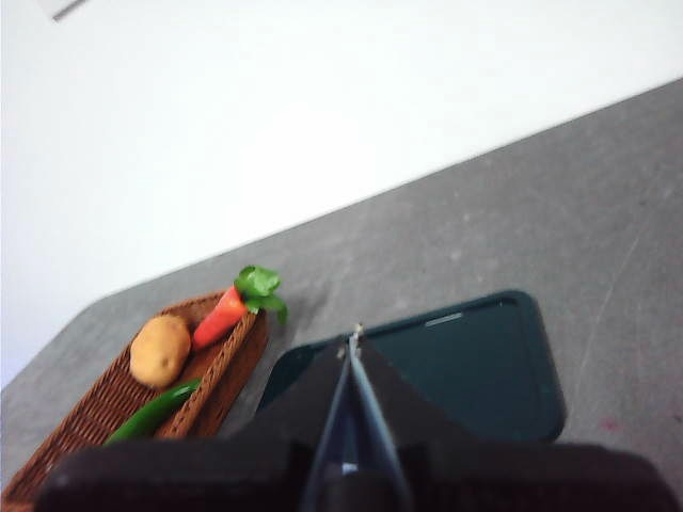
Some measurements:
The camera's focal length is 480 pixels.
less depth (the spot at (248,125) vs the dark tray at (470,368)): the dark tray at (470,368)
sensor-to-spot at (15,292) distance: 1.086 m
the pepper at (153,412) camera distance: 0.496 m
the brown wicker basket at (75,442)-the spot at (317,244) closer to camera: the brown wicker basket at (75,442)
